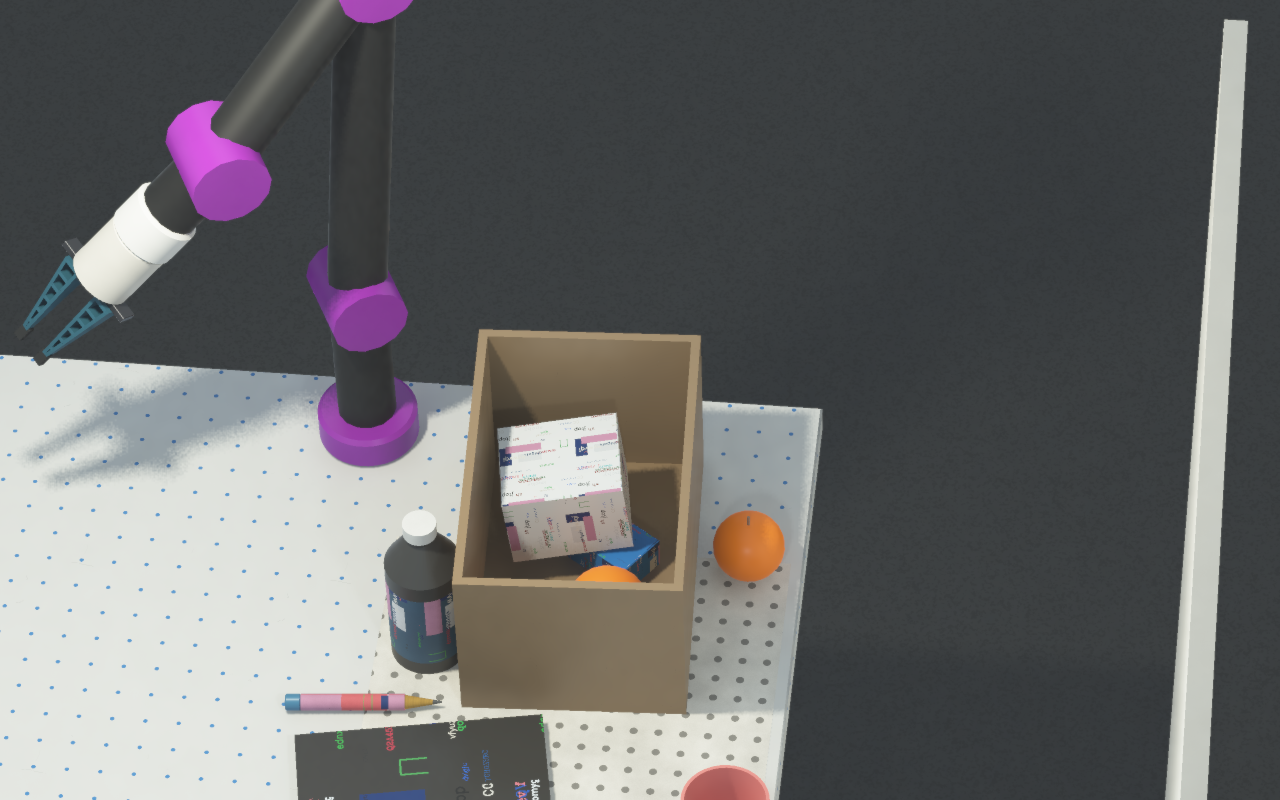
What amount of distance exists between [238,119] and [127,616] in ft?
1.732

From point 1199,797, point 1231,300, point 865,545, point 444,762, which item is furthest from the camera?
point 865,545

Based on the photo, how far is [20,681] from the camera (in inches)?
192.90

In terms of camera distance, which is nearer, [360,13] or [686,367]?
[360,13]

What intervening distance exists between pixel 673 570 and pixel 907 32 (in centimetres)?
158.0

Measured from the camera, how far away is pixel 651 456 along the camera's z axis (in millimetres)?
5043

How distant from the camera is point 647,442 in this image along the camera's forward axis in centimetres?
502.9

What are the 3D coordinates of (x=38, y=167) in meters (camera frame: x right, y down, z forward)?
(-0.690, -0.267, 6.291)

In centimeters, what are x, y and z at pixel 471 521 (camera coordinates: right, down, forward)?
(-14.8, 10.7, 482.3)

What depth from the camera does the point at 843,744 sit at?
224.41 inches

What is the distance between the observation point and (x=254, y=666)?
4905mm

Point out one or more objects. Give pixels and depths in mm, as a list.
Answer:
- box [564, 487]: 4888 mm
- bottle [421, 596]: 4813 mm

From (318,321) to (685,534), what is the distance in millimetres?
1420

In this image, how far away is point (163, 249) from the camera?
4.734 meters

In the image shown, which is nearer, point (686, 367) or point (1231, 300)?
point (1231, 300)

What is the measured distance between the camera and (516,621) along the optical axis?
4.773m

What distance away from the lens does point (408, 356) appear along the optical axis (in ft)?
19.950

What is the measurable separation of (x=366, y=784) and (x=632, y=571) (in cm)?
32.6
